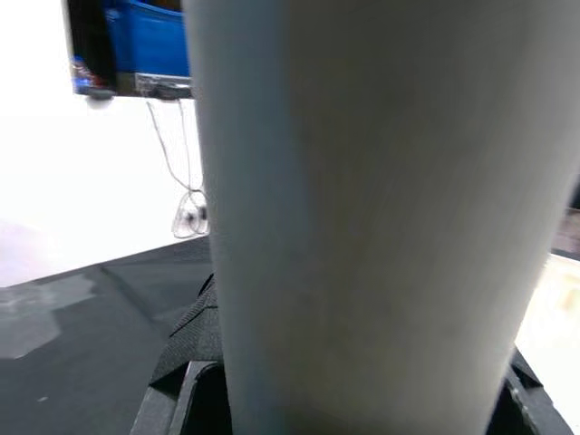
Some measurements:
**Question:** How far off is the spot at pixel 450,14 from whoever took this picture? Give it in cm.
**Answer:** 3.7 cm

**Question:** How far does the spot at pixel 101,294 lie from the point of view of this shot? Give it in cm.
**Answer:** 36.2 cm

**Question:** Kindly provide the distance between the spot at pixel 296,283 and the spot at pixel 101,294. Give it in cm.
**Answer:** 37.1 cm

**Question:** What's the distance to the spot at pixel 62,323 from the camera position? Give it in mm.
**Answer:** 318 mm

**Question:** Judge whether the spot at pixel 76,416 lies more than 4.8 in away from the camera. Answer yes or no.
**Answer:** Yes

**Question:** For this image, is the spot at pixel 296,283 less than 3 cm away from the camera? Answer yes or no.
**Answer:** No

